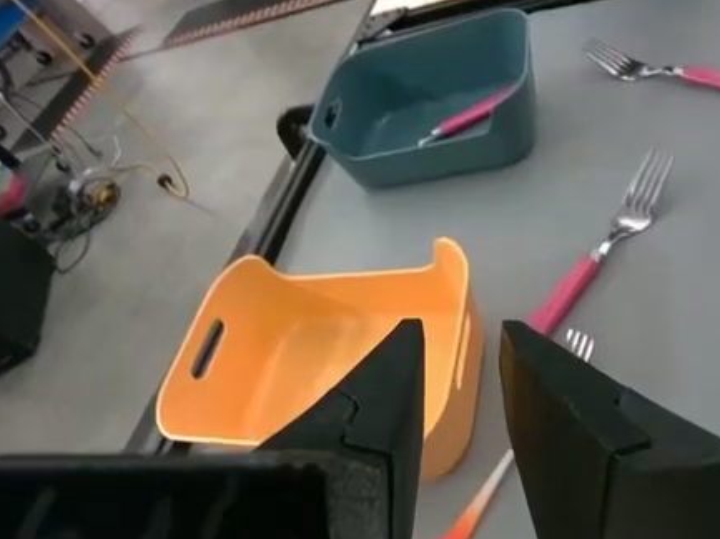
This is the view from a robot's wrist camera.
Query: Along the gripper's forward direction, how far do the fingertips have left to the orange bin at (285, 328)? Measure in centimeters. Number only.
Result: 30
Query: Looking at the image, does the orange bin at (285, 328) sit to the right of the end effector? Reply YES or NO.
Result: NO
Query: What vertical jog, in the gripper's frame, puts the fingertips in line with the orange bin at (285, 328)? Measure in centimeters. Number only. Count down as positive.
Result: 16
